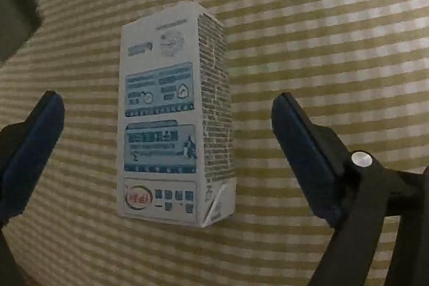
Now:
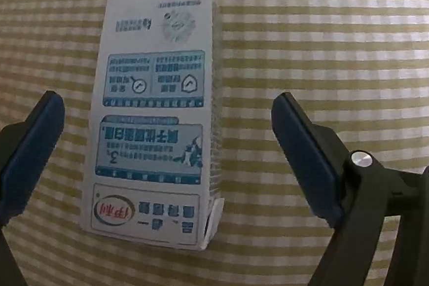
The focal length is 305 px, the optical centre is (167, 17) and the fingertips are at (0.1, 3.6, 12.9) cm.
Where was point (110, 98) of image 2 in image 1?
[129, 110]
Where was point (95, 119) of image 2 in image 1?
[121, 127]
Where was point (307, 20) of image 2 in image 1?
[301, 9]
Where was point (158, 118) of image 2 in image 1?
[163, 122]
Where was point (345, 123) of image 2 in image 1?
[346, 105]
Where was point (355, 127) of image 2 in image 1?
[357, 108]
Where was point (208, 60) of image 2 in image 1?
[196, 70]
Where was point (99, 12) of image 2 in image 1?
[118, 38]
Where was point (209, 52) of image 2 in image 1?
[196, 62]
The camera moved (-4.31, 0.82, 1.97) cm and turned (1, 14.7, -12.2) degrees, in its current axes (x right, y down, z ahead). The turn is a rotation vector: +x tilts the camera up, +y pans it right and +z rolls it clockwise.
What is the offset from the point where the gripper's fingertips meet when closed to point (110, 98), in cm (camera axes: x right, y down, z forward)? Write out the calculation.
Same point in image 1: (129, 110)
Lens distortion: small
Without the rotation = (129, 110) rotated by (-1, -14.7, 12.2) degrees = (23, 104)
Shift in x = 23 - 110 = -87 px
Pixels from centre = 23 - 167 = -144 px
Depth = (focal length * move right - pixels from centre * move ahead) / shift = (305 * (-4.31) - (-144) * 1.97) / (-87) = (-1314.55 - (-283.68)) / (-87) = -1030.87 / (-87) = 11.8 cm
Right of the camera ≈ -2.3 cm
Down from the camera ≈ 3.3 cm
Offset = (right, down, depth) - fingertips = (-2.3, 3.3, 11.8) - (0.1, 3.6, 12.9) = (-2.4, -0.3, -1.1) cm
Would the fingertips close on that exact spot? maybe
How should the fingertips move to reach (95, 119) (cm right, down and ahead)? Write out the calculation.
Same point in image 1: (121, 127)
Lens distortion: small
Without the rotation = (121, 127) rotated by (-1, -14.7, 12.2) degrees = (10, 121)
Shift in x = 10 - 95 = -85 px
Pixels from centre = 10 - 167 = -157 px
Depth = (focal length * move right - pixels from centre * move ahead) / shift = (305 * (-4.31) - (-157) * 1.97) / (-85) = (-1314.55 - (-309.29)) / (-85) = -1005.26 / (-85) = 11.8 cm
Right of the camera ≈ -3.0 cm
Down from the camera ≈ 4.2 cm
Offset = (right, down, depth) - fingertips = (-3.0, 4.2, 11.8) - (0.1, 3.6, 12.9) = (-3.1, 0.6, -1.1) cm
Would the fingertips close on that exact spot? maybe
